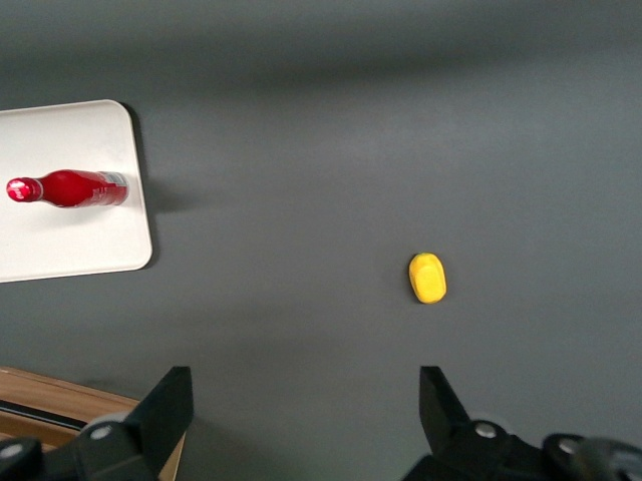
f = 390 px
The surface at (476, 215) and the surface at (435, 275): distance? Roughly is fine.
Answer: I'd say 12 centimeters.
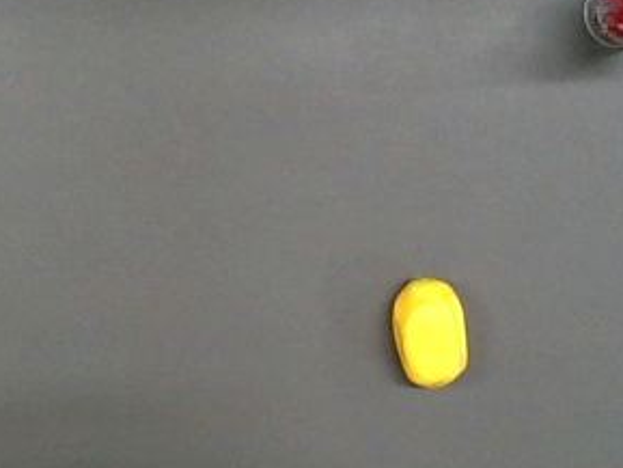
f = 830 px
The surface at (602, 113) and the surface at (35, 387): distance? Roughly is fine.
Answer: I'd say 47 centimeters.
